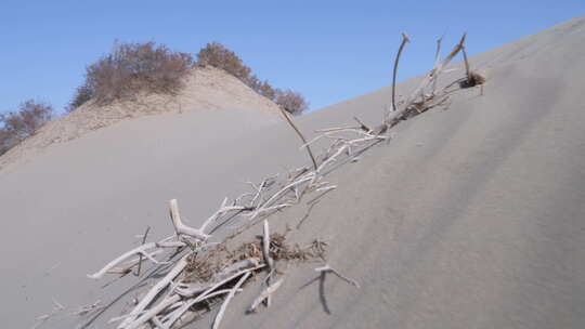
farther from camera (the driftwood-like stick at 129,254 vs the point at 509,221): The driftwood-like stick at 129,254
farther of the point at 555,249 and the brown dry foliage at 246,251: The brown dry foliage at 246,251
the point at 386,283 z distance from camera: 1.62 m
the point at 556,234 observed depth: 1.52 m
